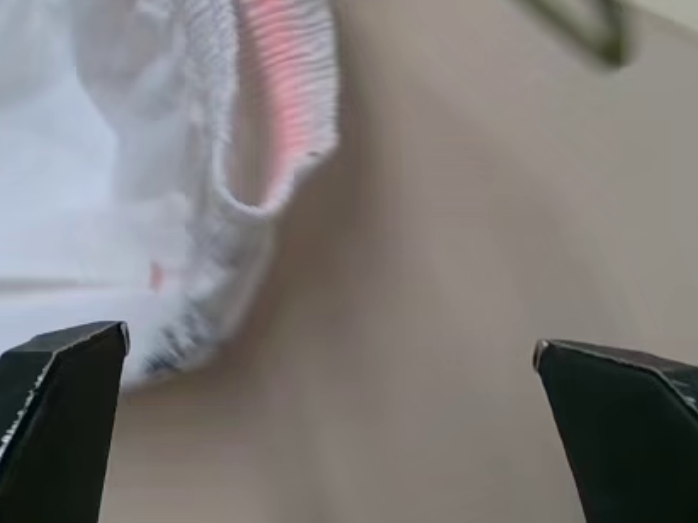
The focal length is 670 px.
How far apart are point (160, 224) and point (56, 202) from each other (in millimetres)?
43

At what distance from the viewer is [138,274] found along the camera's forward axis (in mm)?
208

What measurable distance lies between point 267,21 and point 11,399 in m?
0.12

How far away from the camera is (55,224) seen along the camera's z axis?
8.76 inches

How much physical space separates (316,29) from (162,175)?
8.2cm

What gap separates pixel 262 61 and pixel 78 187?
104 mm

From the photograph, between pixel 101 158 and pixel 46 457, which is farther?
pixel 101 158

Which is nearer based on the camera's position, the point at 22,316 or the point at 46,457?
the point at 46,457

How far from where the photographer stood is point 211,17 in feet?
0.53

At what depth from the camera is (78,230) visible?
22.1 cm

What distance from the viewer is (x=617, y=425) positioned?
83 millimetres

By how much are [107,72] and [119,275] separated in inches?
3.24

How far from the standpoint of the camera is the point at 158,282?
0.20m

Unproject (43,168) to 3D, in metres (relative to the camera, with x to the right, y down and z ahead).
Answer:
(-0.110, -0.034, 0.235)

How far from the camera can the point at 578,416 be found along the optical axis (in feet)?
0.31

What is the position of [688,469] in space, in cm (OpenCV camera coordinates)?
(3.5, 2.1, 7.0)

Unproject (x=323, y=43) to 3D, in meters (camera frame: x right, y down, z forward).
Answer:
(-0.006, -0.052, 0.165)

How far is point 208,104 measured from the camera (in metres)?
0.16

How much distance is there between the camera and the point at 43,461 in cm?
6.2

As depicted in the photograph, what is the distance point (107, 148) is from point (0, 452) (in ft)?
0.65
